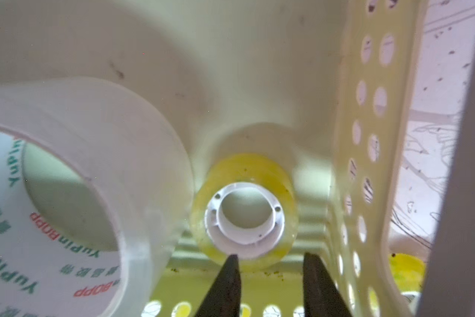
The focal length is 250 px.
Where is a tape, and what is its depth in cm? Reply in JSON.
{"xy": [243, 214], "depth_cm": 13.4}
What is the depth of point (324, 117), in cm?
12.1
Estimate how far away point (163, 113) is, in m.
0.120
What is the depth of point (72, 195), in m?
0.132
